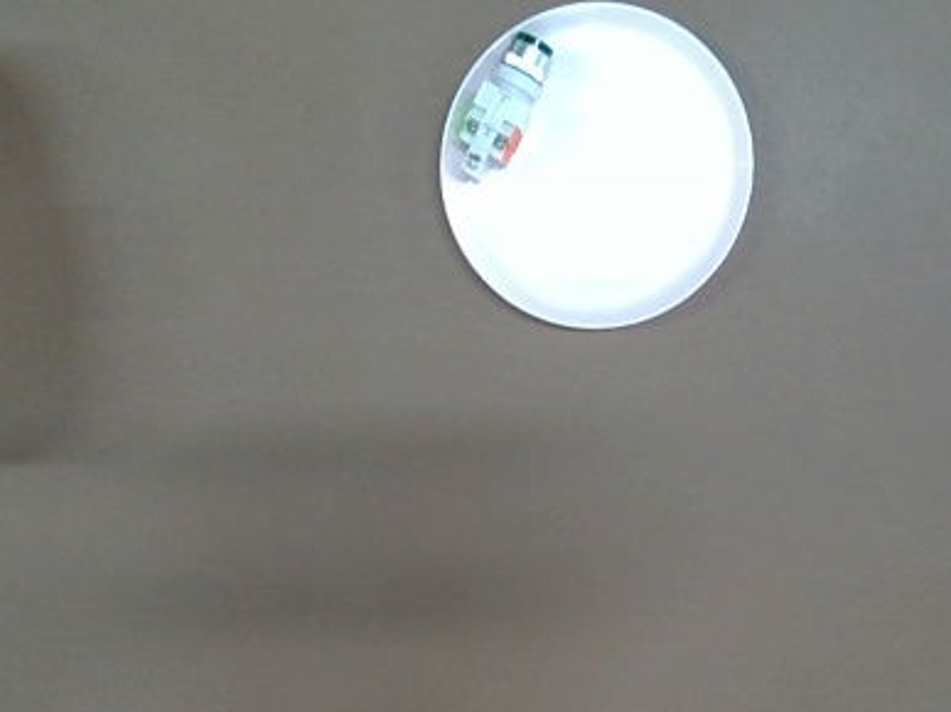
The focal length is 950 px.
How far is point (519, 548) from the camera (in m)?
0.63
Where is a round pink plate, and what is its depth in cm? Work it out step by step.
Location: (613, 246)
Edge pixels: (482, 280), (709, 53)
Size in the image = sqrt((709 - 482)^2 + (280 - 53)^2) = 321 px
True size: about 18.5 cm
Depth = focal length * true size / size in the image = 950 * 18.5 / 321 = 54.8 cm
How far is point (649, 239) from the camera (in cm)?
57.7
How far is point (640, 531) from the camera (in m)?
0.62
